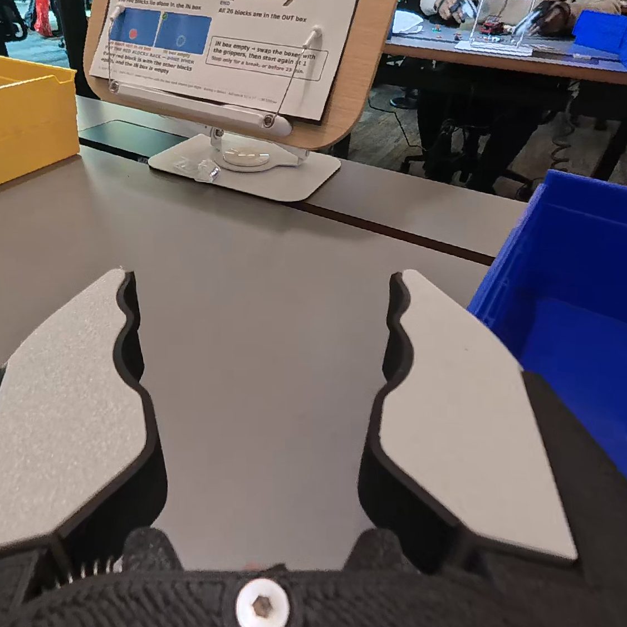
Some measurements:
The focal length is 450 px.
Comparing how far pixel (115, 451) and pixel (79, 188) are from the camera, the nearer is pixel (115, 451).
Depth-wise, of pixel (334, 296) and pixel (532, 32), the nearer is pixel (334, 296).
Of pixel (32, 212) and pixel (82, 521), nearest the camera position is pixel (82, 521).
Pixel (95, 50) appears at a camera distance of 474 mm.
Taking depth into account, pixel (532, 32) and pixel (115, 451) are 2184 mm apart.
